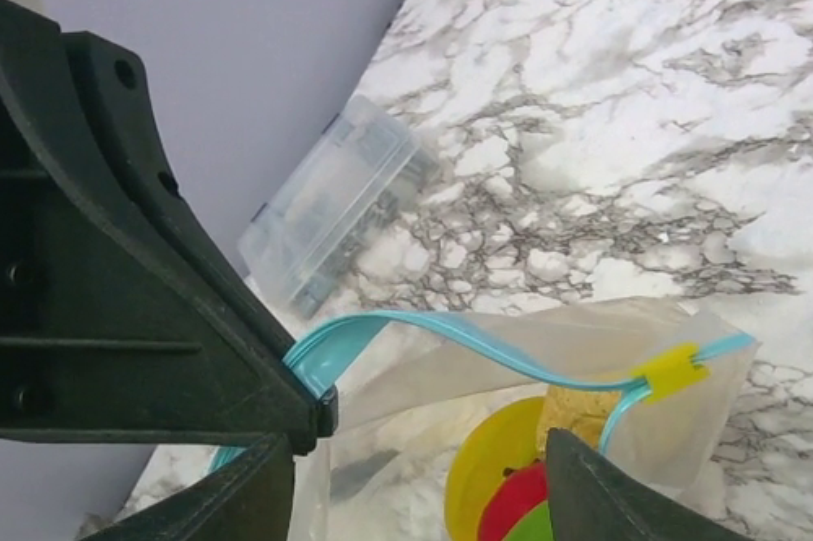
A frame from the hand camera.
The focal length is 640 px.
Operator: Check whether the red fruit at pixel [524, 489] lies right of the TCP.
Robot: yes
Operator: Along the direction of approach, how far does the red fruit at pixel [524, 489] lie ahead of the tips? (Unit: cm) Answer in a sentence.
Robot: In the pointing direction, the distance still to close between the jaws and the red fruit at pixel [524, 489] is 5.9 centimeters.
